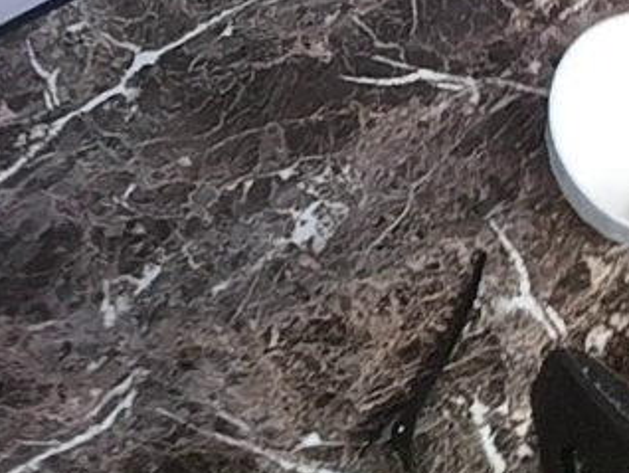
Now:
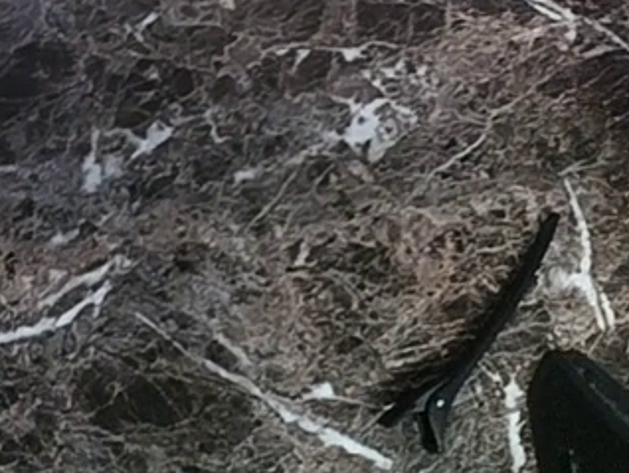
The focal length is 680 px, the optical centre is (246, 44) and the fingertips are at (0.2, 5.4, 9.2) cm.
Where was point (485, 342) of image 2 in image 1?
[435, 373]
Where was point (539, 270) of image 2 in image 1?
[478, 303]
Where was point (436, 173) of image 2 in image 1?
[372, 247]
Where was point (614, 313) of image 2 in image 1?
[563, 321]
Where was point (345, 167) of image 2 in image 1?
[296, 262]
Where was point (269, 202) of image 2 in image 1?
[242, 303]
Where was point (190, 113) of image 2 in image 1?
[172, 251]
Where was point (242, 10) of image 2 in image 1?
[197, 164]
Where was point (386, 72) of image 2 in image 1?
[317, 179]
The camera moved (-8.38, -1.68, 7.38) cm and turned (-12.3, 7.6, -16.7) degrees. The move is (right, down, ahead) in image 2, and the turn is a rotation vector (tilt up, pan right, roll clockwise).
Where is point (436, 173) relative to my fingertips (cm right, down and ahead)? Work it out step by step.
In image 1: (372, 247)
Lens distortion: small
Without the rotation = (372, 247) rotated by (12.3, -7.6, 16.7) degrees = (238, 109)
Disparity in x = 238 - 436 = -198 px
Pixels from centre = 238 - 246 = -8 px
Depth = (focal length × move right - pixels from centre × move ahead) / disparity = (680 × (-8.38) - (-8) × 7.38) / (-198) = (-5698.4 - (-59.04)) / (-198) = -5639.36 / (-198) = 28.5 cm
Right of the camera ≈ 8.3 cm
Down from the camera ≈ 5.6 cm
Offset = (right, down, depth) - fingertips = (8.3, 5.6, 28.5) - (0.2, 5.4, 9.2) = (8.1, 0.2, 19.3) cm
If I closed now, would that point be between the fingertips? no
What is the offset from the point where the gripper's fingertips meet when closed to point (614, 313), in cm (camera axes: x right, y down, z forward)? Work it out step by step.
In image 1: (563, 321)
Lens distortion: too large to triangulate
Depth ≈ 25.1 cm
Right of the camera ≈ 16.1 cm
Down from the camera ≈ 11.8 cm
Offset = (right, down, depth) - fingertips = (16.1, 11.8, 25.1) - (0.2, 5.4, 9.2) = (15.9, 6.4, 15.9) cm
If I closed now, would that point be between the fingertips? no
